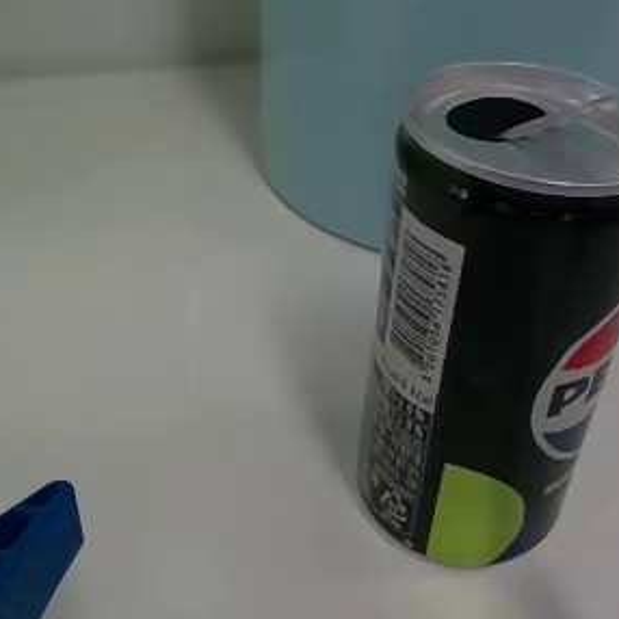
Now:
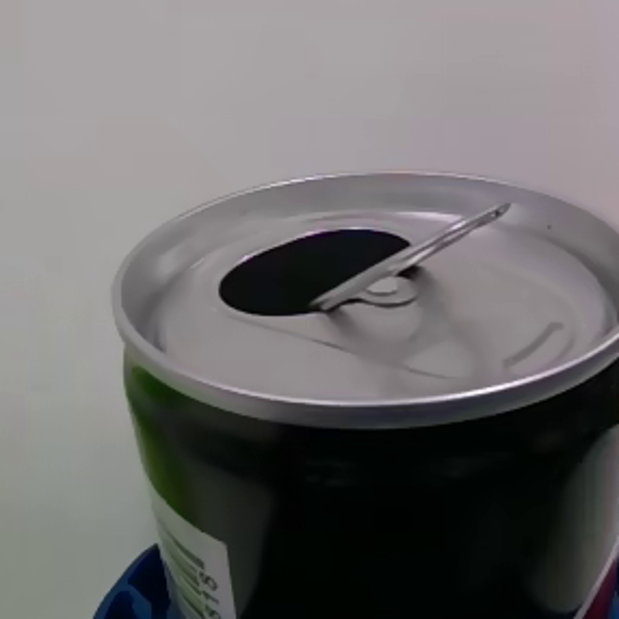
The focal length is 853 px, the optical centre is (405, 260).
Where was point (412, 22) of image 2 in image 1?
out of view
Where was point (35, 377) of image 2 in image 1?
out of view
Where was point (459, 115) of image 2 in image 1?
out of view
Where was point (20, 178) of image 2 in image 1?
out of view
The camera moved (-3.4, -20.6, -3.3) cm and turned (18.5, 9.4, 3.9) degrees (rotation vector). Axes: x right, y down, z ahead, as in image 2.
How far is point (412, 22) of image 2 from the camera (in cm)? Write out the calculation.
In image 1: out of view, so can't triangulate
Depth by eye ≈ 40.9 cm
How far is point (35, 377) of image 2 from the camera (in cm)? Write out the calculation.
In image 1: out of view, so can't triangulate
Depth by eye ≈ 35.4 cm
